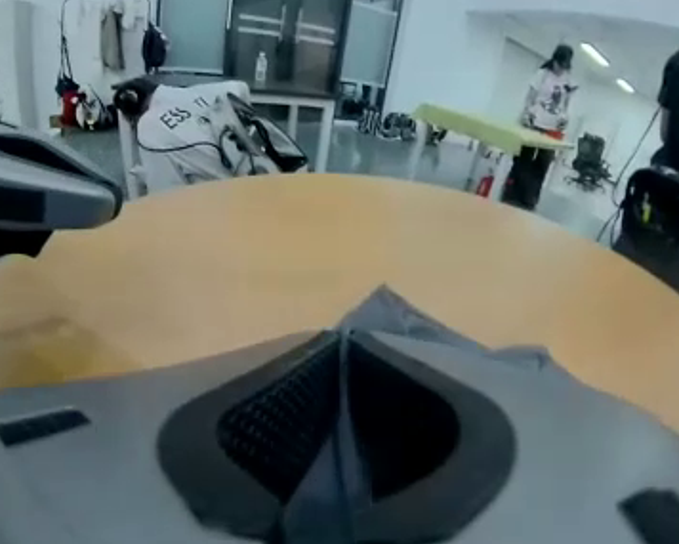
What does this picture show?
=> A close-up of grey material with a dark opening on a round wooden table, in a white room with people and other tables in the background.
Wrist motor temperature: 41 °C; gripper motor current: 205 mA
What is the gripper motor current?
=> The gripper motor current is 205 mA.
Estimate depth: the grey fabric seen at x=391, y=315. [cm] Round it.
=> 23 centimetres
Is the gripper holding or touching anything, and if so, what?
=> I can't tell for sure, but grey material with a dark opening fills the near part of the view, where the gripper would be.
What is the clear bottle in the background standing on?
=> The bottle is standing on the dark-topped table near the dark doors.
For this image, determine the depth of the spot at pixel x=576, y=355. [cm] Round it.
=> 25 centimetres
